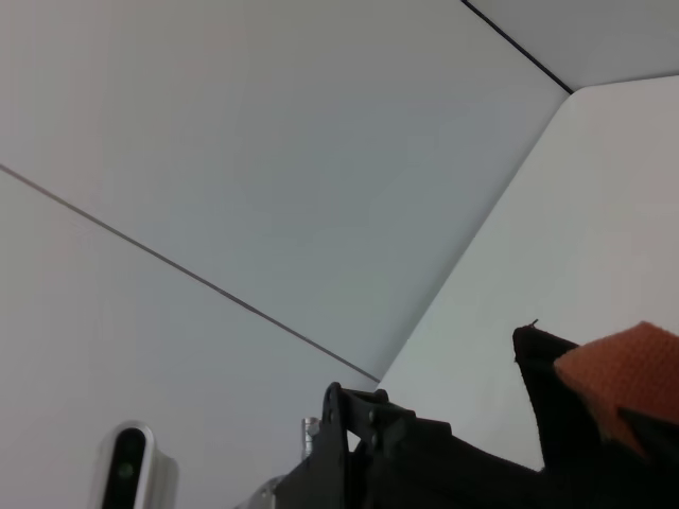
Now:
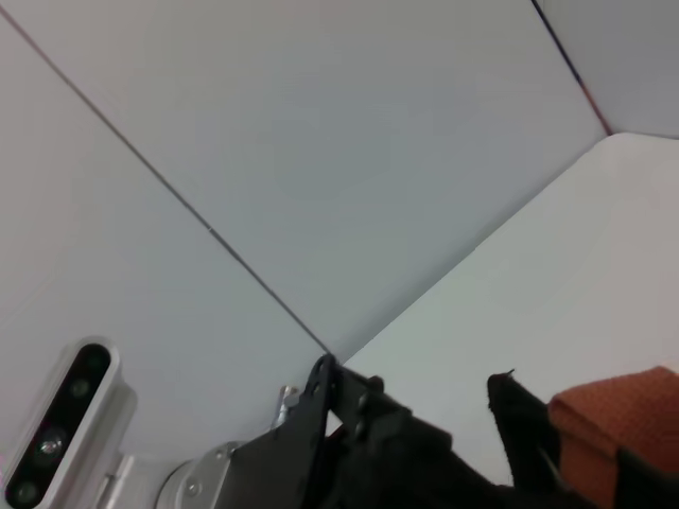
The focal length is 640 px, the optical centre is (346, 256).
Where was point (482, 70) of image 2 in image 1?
[429, 72]
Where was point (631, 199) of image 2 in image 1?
[603, 150]
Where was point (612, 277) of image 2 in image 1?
[602, 229]
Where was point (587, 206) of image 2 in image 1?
[565, 167]
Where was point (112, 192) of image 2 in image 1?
[125, 283]
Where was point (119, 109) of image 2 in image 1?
[109, 208]
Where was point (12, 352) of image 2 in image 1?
[76, 454]
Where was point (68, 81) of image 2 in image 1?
[57, 196]
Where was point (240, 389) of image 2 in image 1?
[293, 431]
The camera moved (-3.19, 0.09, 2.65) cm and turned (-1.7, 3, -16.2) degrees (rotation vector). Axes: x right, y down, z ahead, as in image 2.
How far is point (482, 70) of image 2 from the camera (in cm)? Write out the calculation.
Same point in image 1: (429, 72)
Lens distortion: small
Without the rotation = (429, 72) rotated by (1.7, -3, 16.2) degrees = (447, 79)
Parallax in x = 447 - 482 = -35 px
Pixels from centre = 447 - 346 = 101 px
Depth = (focal length * move right - pixels from centre * move ahead) / parallax = (640 * (-3.19) - 101 * 2.65) / (-35) = (-2041.6 - 267.65) / (-35) = -2309.25 / (-35) = 66.0 cm
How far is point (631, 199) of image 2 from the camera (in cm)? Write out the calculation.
Same point in image 1: (603, 150)
Lens distortion: small
Without the rotation = (603, 150) rotated by (1.7, -3, 16.2) degrees = (588, 203)
Parallax in x = 588 - 631 = -43 px
Pixels from centre = 588 - 346 = 242 px
Depth = (focal length * move right - pixels from centre * move ahead) / parallax = (640 * (-3.19) - 242 * 2.65) / (-43) = (-2041.6 - 641.3) / (-43) = -2682.9 / (-43) = 62.4 cm
